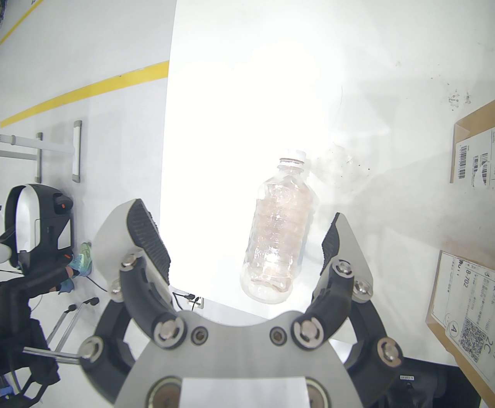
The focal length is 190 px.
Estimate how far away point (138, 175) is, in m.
1.160
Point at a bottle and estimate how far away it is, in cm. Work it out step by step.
Position in the image: (284, 197)
Opposite edges: (263, 302), (294, 150)
Apparent size = √((294 - 263)² + (302 - 150)²) = 155 px
Physical size ≈ 18.1 cm
Distance from the camera = focal length · physical size / apparent size = 190 · 18.1 / 155 = 22.2 cm
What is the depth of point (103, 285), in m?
1.341
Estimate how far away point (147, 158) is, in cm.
113.1
